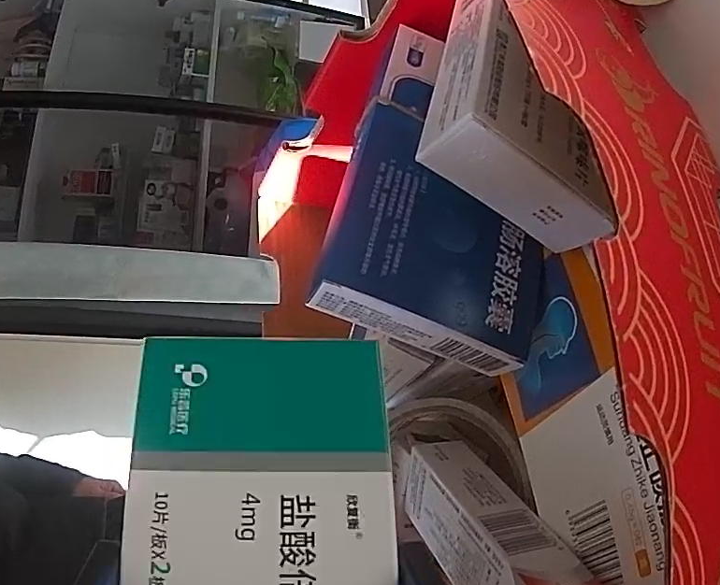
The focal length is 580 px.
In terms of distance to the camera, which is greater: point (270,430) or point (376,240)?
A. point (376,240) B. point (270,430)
A
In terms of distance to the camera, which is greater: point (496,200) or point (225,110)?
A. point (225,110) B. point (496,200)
A
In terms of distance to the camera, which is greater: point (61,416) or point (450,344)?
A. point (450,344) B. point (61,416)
B
